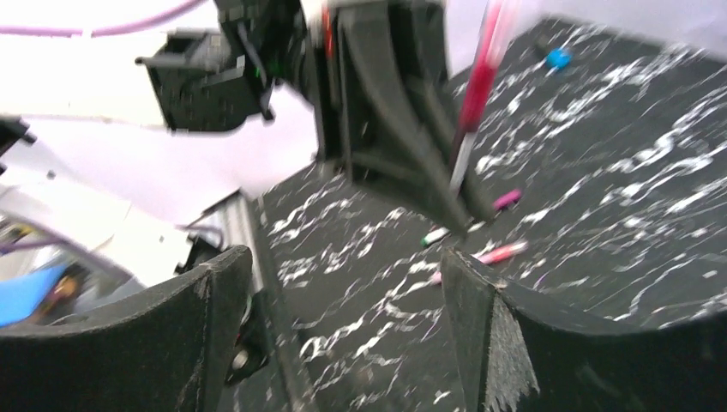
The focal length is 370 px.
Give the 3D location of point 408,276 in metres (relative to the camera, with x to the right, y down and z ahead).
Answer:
(0.058, 0.087, 0.483)

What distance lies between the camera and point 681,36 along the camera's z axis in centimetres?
55.1

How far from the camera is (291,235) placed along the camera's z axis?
62.8 cm

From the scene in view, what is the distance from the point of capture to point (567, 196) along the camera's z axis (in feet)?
1.526

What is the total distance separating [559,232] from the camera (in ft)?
1.438

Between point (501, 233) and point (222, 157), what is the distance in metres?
0.534

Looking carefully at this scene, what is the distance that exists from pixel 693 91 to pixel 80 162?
0.951m

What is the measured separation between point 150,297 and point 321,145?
0.484 ft

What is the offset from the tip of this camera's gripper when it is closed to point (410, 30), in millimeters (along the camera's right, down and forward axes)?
(31, -107, 36)

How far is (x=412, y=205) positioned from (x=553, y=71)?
573 mm

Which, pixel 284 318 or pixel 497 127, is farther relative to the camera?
pixel 497 127

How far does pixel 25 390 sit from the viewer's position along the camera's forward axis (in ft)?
0.173

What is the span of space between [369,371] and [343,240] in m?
0.207

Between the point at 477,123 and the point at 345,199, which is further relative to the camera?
the point at 345,199

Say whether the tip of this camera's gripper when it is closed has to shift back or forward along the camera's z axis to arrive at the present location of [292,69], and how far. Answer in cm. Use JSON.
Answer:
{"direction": "forward", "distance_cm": 9.6}

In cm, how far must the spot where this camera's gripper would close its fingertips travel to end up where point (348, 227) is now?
43.7

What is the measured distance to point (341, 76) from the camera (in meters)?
0.187

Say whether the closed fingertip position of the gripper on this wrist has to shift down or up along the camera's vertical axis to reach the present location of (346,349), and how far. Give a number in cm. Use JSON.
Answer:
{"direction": "down", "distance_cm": 15.2}

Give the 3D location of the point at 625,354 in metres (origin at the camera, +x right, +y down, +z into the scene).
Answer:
(0.034, 0.019, 0.048)

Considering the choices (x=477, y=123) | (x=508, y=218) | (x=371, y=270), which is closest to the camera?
(x=477, y=123)

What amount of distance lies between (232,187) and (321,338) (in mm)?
425

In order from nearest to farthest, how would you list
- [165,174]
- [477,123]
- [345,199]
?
[477,123] → [345,199] → [165,174]

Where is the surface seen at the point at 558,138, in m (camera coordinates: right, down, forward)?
(0.281, -0.103, 0.534)

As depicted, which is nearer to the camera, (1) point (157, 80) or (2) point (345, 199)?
(1) point (157, 80)

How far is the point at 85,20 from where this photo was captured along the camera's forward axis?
1.751ft

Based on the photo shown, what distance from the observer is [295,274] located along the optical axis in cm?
56.7

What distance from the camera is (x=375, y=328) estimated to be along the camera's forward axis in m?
0.452
